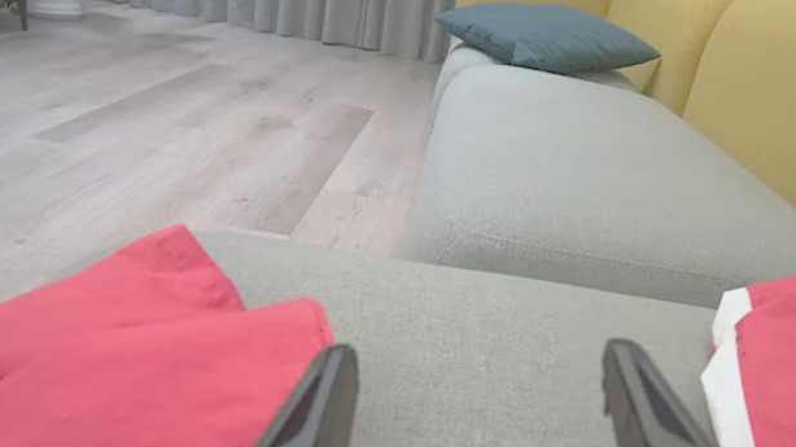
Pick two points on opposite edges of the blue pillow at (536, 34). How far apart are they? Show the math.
Actual span: about 63.9 cm
Opposite edges: (439, 16), (657, 57)
Span in the image = sqrt((657 - 439)^2 + (57 - 16)^2) = 222 px
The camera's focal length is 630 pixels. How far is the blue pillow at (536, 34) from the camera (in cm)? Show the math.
Distance from the camera = focal length * actual span / span in the image = 630 * 63.9 / 222 = 181.3 cm
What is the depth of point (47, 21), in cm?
276.2
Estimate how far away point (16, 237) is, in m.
1.12
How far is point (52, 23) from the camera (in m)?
2.73
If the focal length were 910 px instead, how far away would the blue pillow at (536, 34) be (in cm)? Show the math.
Distance from the camera = focal length * actual span / span in the image = 910 * 63.9 / 222 = 261.9 cm
